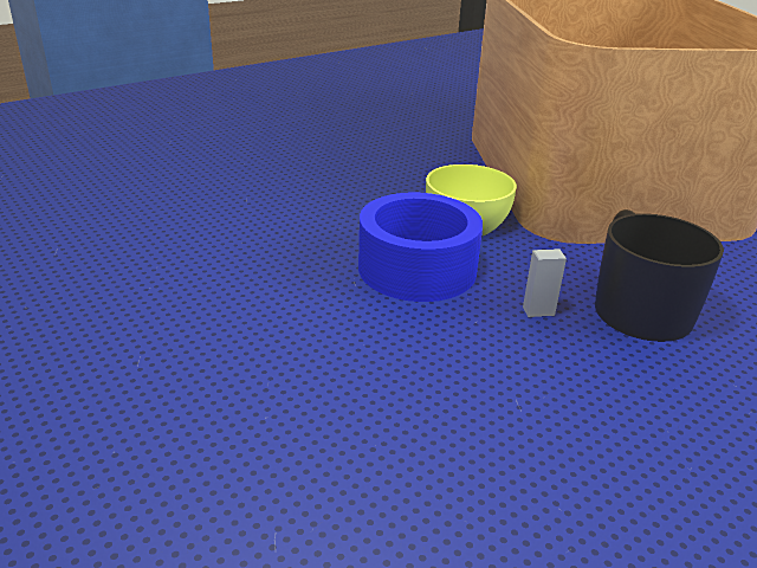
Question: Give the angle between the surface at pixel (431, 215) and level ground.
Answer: approx. 90°

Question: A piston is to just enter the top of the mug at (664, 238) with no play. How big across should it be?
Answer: approx. 0.076 meters

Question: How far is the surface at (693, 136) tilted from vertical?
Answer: approx. 0°

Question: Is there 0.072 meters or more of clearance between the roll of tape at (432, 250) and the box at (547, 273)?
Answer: no

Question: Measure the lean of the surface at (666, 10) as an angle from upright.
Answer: approx. 0°

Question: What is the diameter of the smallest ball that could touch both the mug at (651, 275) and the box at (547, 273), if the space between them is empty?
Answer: approx. 0.032 meters

